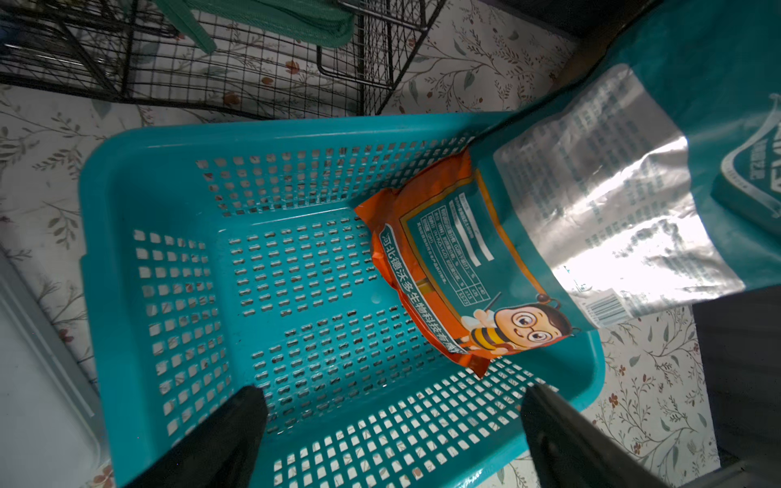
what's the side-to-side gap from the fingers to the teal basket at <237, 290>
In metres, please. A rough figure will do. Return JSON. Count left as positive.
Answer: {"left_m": 0.14}
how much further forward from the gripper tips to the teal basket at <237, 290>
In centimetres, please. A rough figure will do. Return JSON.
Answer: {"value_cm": 14}
